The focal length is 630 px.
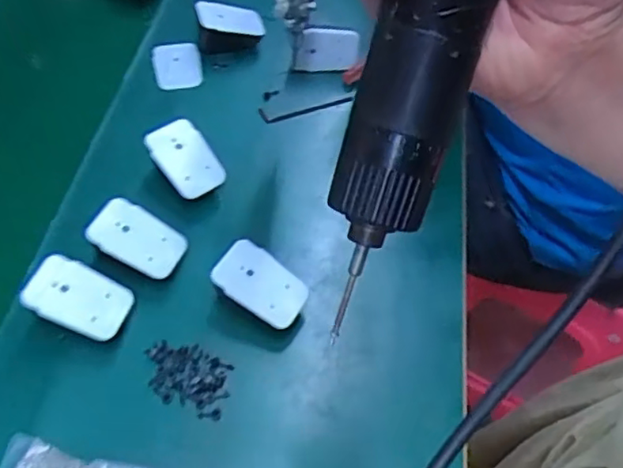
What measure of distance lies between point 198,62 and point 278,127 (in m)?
0.124

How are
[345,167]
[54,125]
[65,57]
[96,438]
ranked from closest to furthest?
[345,167]
[96,438]
[65,57]
[54,125]

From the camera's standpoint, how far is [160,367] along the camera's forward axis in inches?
18.21

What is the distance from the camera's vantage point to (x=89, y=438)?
429mm

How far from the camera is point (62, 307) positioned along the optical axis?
1.478 ft

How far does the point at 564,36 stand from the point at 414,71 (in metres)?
0.055

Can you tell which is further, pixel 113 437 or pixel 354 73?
pixel 354 73

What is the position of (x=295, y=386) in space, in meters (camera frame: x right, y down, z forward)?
(-0.012, 0.112, 0.465)

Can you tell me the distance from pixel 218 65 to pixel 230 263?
0.284 meters

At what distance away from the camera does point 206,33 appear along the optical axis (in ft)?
2.163

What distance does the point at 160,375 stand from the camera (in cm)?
46.0

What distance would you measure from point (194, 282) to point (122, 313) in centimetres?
6.0

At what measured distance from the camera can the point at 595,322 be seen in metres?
0.894

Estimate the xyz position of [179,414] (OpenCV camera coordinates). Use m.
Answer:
(-0.093, 0.128, 0.447)

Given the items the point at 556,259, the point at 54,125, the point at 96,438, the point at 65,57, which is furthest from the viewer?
the point at 54,125

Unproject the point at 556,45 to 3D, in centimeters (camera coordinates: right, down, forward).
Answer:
(8.2, -6.3, 21.1)

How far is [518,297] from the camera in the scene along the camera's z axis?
911 millimetres

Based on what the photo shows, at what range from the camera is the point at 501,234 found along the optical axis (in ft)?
2.438

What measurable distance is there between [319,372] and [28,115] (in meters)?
0.679

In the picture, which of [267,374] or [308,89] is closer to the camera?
[267,374]

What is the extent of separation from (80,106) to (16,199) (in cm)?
19.4

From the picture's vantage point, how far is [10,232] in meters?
1.005

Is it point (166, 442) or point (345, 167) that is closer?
point (345, 167)
